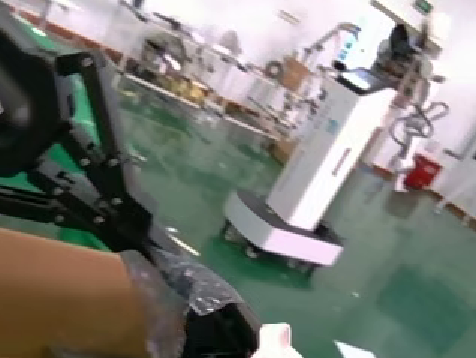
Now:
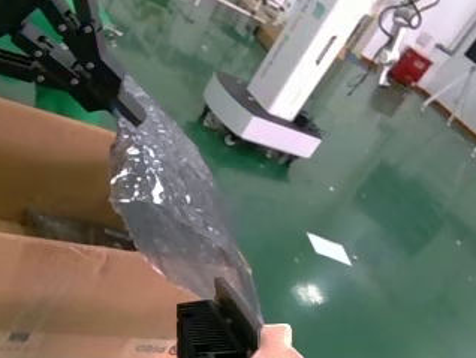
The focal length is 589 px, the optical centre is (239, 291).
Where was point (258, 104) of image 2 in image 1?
[277, 216]
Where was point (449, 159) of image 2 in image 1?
[469, 257]
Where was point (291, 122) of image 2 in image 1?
[311, 231]
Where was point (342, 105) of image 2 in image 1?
[359, 212]
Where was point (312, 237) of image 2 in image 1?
[340, 345]
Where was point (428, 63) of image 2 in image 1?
[438, 168]
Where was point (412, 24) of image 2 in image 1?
[423, 133]
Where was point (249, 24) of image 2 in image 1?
[263, 142]
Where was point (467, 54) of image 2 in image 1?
out of view
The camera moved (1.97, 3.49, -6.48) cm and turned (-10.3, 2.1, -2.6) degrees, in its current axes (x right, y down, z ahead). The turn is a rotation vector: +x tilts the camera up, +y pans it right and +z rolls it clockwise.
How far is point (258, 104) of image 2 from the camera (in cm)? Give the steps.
Match in image 1: (277, 216)
Lens distortion: small
Without the rotation = (277, 216) rotated by (10.3, -2.1, 2.6) degrees = (262, 106)
Parallax in x = 262 − 258 = 4 px, too small to triangulate
Depth by eye ≈ 329.9 cm
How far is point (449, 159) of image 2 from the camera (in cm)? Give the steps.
Match in image 1: (469, 257)
Lens distortion: small
Without the rotation = (469, 257) rotated by (10.3, -2.1, 2.6) degrees = (454, 160)
Parallax in x = 454 − 449 = 5 px, too small to triangulate
Depth by eye ≈ 617.2 cm
